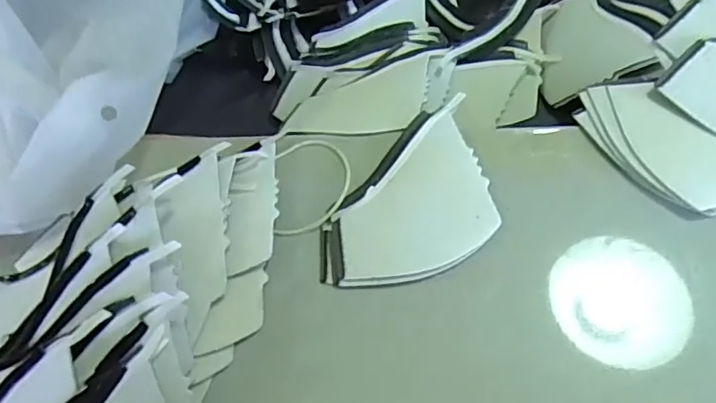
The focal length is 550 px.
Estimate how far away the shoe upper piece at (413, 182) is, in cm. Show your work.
Edges: (421, 113), (419, 279)
Actual size: about 7.8 cm
Size in pixels = sqrt((421 - 419)^2 + (279 - 113)^2) = 166 px
Distance from the camera = focal length * actual size / size in pixels = 550 * 7.8 / 166 = 25.8 cm
